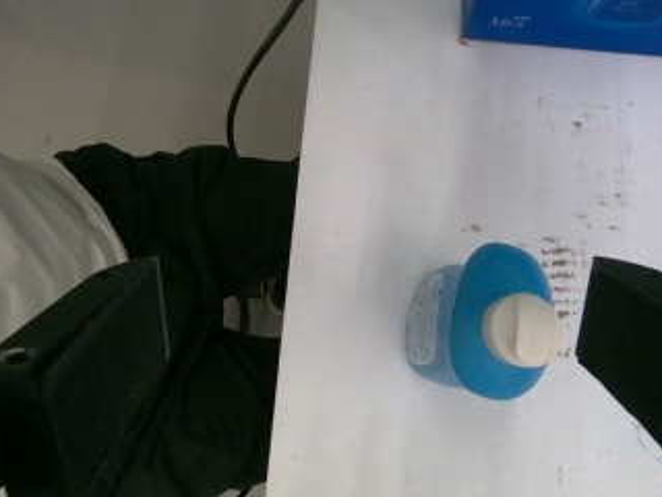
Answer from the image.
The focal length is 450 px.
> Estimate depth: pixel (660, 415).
Roughly 3.0 in.
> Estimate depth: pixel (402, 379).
Roughly 14.9 in.
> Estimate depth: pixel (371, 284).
Roughly 15.5 in.
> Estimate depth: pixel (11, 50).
Roughly 45.8 in.
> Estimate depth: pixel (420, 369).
Roughly 13.6 in.
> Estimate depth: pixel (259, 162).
Roughly 22.6 in.
